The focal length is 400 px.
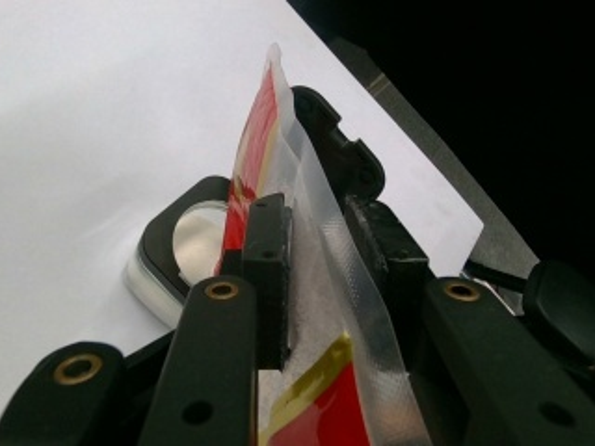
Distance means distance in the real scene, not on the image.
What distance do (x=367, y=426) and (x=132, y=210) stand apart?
0.861 ft

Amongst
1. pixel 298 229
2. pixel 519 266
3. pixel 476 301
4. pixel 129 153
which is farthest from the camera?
pixel 519 266

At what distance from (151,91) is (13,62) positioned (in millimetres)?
100

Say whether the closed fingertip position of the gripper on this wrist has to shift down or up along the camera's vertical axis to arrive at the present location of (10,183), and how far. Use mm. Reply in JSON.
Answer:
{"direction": "up", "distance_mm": 33}

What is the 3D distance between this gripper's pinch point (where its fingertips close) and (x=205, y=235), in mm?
211

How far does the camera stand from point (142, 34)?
34.5 cm

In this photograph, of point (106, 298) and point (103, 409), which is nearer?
point (103, 409)

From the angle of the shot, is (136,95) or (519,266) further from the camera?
(519,266)

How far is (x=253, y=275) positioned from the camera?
0.081 m

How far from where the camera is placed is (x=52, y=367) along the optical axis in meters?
0.057

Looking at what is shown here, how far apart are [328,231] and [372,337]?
25mm

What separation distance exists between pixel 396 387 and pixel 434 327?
0.040ft

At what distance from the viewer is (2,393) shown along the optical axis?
0.221 m

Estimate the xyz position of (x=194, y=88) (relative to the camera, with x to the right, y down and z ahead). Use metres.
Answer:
(-0.092, -0.121, 0.354)

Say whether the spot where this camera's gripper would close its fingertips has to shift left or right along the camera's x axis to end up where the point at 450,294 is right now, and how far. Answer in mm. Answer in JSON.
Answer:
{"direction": "right", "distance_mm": 24}

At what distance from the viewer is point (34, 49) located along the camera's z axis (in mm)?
294

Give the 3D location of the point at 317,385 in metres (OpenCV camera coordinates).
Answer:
(0.004, 0.033, 0.081)

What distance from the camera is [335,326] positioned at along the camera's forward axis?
80 millimetres

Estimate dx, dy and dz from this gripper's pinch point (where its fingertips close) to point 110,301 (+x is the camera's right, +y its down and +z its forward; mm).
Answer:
(-131, 47, 152)

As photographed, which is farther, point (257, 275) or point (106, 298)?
point (106, 298)

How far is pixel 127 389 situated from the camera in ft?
0.199

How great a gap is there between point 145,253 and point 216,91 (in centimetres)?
20.7

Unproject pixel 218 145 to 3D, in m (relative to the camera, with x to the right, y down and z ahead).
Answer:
(-0.069, -0.067, 0.347)

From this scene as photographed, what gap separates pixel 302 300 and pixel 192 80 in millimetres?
318

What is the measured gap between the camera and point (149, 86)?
332 mm

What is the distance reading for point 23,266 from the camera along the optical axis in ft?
0.807

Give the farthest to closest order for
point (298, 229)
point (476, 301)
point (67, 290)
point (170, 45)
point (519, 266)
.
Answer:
1. point (519, 266)
2. point (170, 45)
3. point (67, 290)
4. point (298, 229)
5. point (476, 301)
